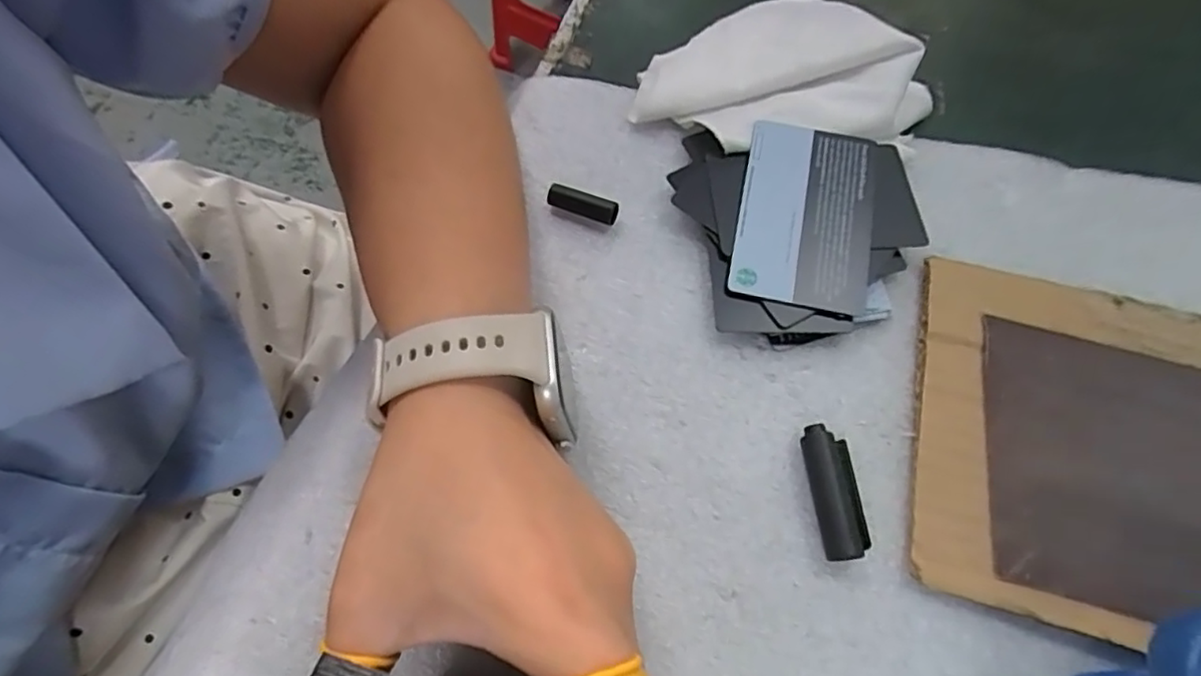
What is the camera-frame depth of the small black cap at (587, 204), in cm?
26.4
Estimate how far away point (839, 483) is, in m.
0.208
